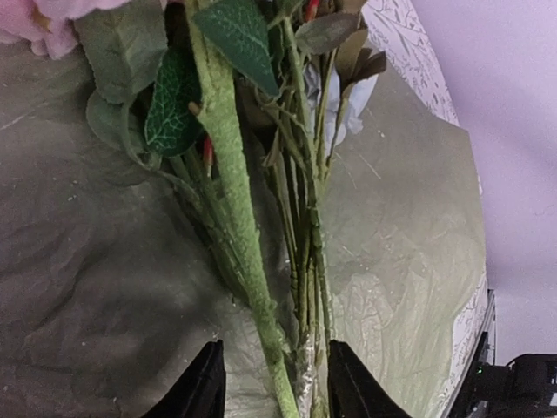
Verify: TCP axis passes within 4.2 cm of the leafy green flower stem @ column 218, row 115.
no
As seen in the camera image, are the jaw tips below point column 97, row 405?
No.
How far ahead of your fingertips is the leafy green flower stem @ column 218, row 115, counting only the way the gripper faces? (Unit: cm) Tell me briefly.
Approximately 2.0 cm.
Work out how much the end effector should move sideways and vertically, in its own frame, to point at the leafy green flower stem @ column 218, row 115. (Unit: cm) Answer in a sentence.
You'd move 1.7 cm left and 7.6 cm up.
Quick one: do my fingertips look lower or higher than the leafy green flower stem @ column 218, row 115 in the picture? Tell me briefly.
In the picture, the fingertips appear lower than the leafy green flower stem @ column 218, row 115.
